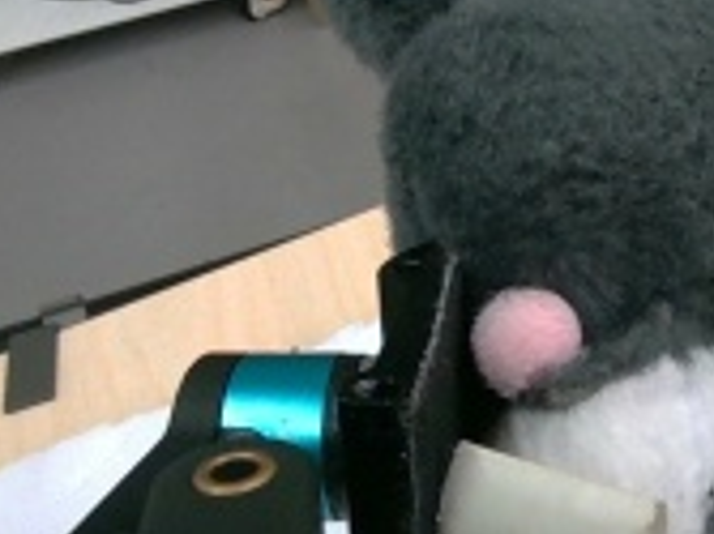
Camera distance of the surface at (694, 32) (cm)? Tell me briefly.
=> Approximately 8cm.
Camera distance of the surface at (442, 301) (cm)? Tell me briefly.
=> Approximately 8cm.
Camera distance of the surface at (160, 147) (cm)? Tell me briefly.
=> Approximately 164cm.
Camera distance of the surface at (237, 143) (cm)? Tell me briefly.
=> Approximately 161cm.
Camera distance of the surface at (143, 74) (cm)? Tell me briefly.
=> Approximately 182cm.
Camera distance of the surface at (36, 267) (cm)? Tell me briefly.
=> Approximately 150cm.
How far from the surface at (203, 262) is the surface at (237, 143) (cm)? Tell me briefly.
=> ~27cm
